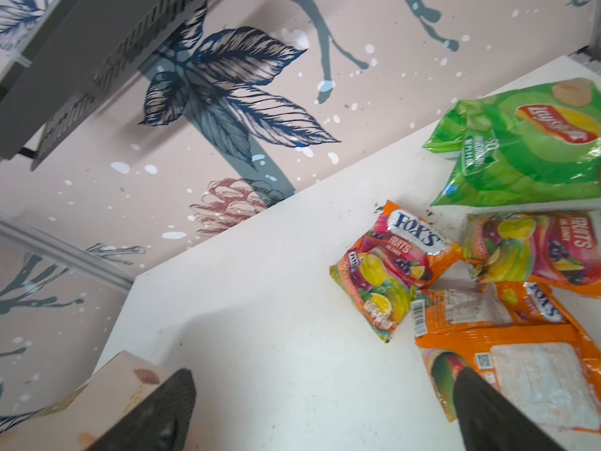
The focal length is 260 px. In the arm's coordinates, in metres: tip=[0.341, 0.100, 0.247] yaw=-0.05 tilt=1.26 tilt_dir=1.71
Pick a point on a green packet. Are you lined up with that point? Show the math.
Green packet: at (535, 142)
Spot straight below the gripper: (452, 443)
Error right in the picture: about 0.165 m
Error up in the picture: about 0.208 m
Picture right, in the arm's axes = (cos(yaw), sin(yaw)) = (cos(-0.05), sin(-0.05)) = (0.999, -0.050)
Picture up, in the arm's axes = (-sin(yaw), cos(yaw)) = (0.050, 0.999)
Move = error right * picture right + error up * picture up = 0.165 * (0.999, -0.050) + 0.208 * (0.050, 0.999) = (0.175, 0.200) m
Goal = tip + move = (0.341, 0.100) + (0.175, 0.200) = (0.516, 0.300) m
Distance to move = sqrt(0.175^2 + 0.200^2) = 0.266 m
Lined up (within 0.02 m)? 0.266 >= 0.02, so no
